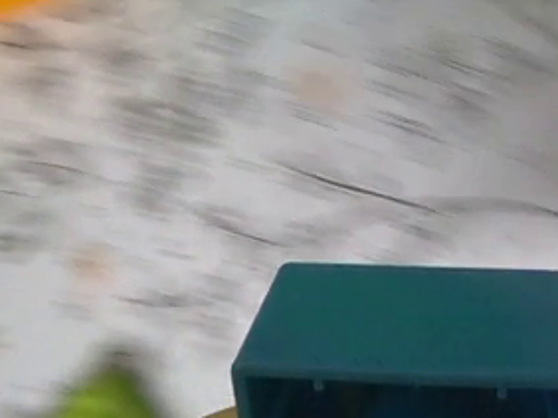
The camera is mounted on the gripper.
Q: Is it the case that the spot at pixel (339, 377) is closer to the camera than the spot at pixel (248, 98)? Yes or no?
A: yes
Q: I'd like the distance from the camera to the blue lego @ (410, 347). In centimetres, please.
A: 7.2 cm
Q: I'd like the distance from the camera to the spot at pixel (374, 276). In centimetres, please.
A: 8.5 cm
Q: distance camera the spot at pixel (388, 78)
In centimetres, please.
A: 17.9 cm
